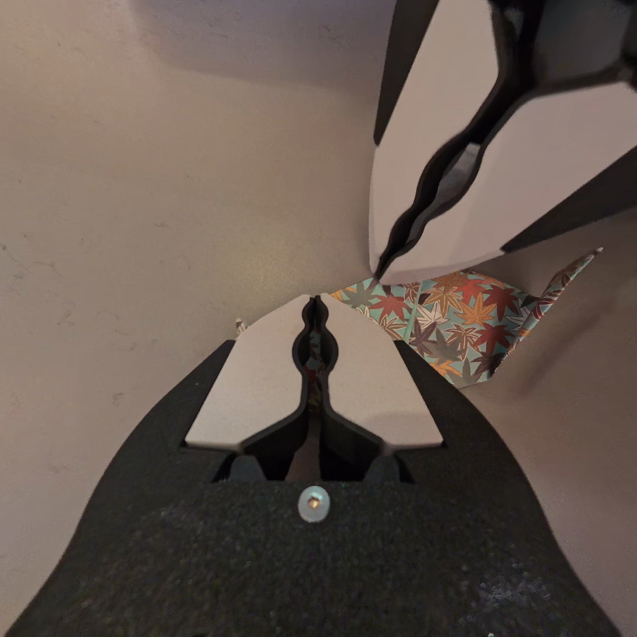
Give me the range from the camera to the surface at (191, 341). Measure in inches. approximately 5.8 inches
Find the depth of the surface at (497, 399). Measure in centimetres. approximately 13.3 centimetres
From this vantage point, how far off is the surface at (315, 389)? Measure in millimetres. approximately 139 millimetres
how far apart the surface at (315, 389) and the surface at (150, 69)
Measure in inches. approximately 9.1 inches
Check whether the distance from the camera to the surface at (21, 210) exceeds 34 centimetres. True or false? false
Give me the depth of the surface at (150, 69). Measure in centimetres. approximately 17.6 centimetres
